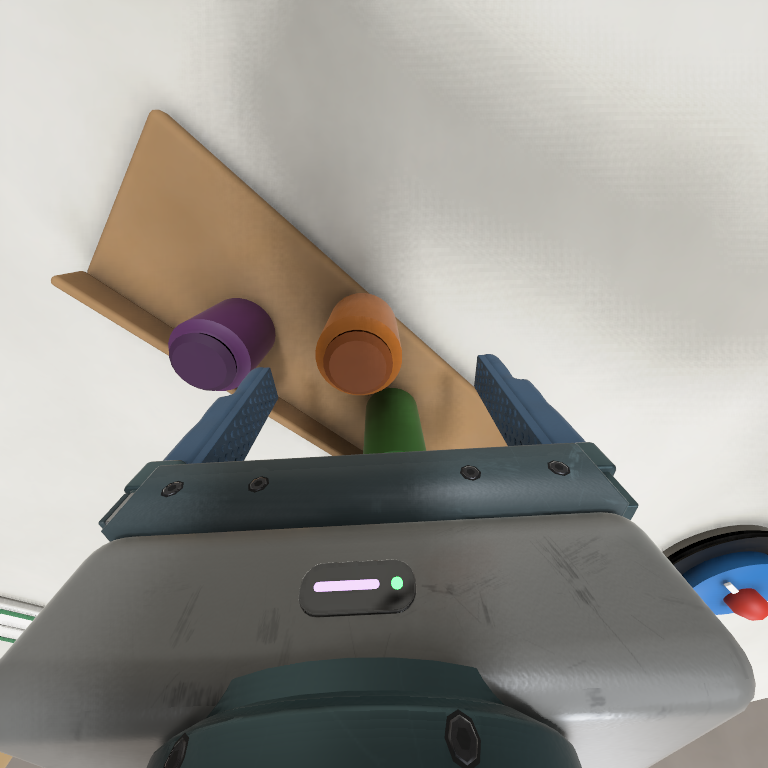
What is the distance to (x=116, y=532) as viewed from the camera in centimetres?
6.2

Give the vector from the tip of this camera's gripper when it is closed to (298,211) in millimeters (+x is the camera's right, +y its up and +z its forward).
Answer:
(-56, 120, 48)

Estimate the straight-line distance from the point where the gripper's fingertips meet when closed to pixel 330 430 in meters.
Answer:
0.141

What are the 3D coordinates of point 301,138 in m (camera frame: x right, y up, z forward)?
(-0.054, 0.159, 0.192)

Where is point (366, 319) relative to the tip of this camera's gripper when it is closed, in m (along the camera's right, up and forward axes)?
(-0.005, 0.033, 0.007)

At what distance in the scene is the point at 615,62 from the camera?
17.7 centimetres

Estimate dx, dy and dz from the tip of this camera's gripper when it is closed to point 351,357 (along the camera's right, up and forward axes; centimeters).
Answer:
(-1.3, 1.1, 0.5)

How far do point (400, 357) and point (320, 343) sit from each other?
49mm

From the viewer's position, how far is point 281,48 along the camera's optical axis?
6.75 inches

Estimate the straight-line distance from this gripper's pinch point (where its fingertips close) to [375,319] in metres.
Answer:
0.035

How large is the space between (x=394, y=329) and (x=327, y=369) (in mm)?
49

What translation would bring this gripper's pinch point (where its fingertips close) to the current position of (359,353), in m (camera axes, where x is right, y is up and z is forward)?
(-0.009, 0.013, 0.004)

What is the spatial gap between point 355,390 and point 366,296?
0.247 ft

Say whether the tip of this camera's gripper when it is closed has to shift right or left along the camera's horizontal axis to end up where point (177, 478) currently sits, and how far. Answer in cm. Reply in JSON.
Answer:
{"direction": "left", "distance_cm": 4.6}

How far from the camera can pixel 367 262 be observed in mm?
229

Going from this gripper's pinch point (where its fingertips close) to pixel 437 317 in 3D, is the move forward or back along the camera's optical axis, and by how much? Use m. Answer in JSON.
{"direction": "forward", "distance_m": 0.088}

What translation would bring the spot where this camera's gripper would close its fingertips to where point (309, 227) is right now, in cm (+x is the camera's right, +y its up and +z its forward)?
(-4.9, 11.1, 5.3)

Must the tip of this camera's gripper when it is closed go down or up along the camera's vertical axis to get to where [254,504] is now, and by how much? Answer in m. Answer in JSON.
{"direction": "down", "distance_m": 0.031}

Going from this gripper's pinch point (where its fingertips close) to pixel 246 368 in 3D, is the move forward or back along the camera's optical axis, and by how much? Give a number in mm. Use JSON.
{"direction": "forward", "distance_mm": 27}

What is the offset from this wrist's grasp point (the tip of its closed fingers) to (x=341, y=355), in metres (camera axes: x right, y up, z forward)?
(-0.019, 0.012, 0.005)
